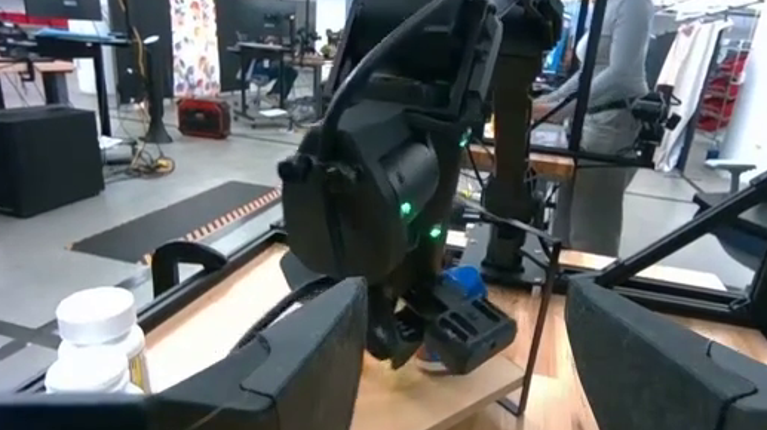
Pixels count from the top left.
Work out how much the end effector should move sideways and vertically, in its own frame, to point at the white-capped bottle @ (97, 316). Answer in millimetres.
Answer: 231 mm left, then 111 mm down
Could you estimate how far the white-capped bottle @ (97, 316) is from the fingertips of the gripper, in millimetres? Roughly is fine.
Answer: 310 mm
